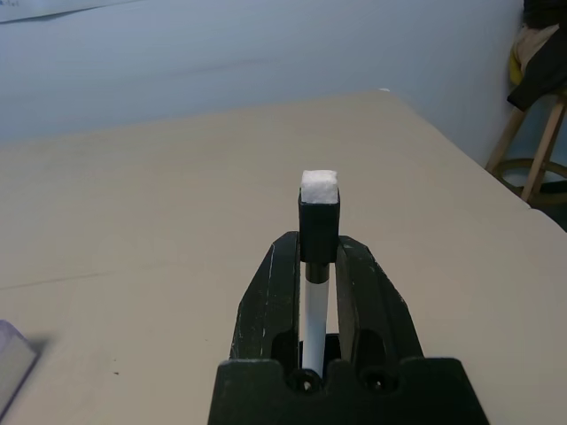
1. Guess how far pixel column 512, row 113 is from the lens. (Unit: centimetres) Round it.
143 cm
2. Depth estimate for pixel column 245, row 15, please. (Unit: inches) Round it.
45 in
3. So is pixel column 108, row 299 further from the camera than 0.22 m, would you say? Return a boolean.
true
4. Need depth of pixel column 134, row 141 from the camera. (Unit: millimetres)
836 mm
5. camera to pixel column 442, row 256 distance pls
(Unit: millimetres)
401 mm
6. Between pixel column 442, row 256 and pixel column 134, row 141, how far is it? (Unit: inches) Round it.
29 in
